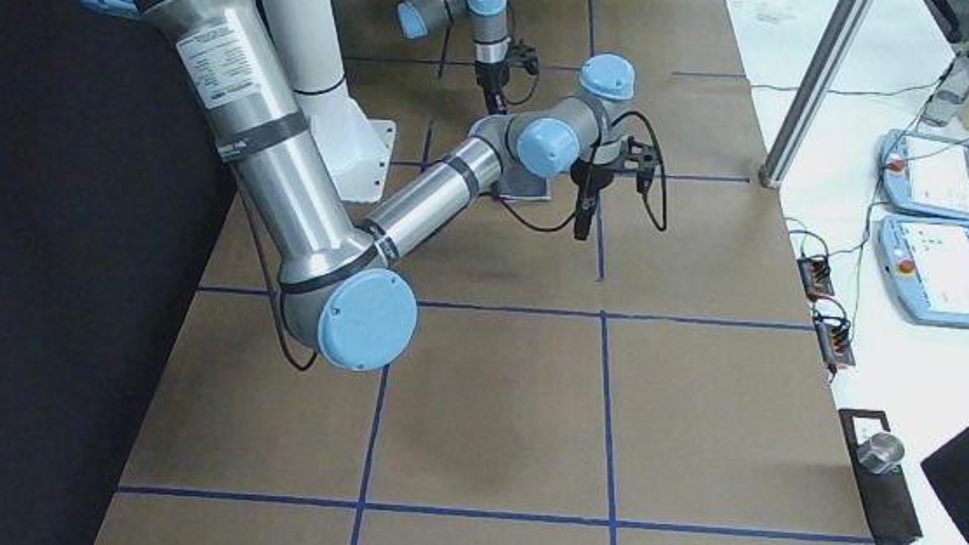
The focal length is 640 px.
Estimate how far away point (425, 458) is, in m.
1.069
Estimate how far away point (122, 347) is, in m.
1.193
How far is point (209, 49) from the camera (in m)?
0.585
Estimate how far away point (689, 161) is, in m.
1.495
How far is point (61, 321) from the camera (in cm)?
99.7
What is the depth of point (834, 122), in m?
1.736
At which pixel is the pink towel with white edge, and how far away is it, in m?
(515, 181), 1.428 m
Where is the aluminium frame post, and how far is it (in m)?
(780, 157), 1.378 m
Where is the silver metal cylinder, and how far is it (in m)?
(884, 451), 1.094 m
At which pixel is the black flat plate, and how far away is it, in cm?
(889, 512), 105.4 cm
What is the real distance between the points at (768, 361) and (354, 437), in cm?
75.6
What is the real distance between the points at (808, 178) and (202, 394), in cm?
147.6
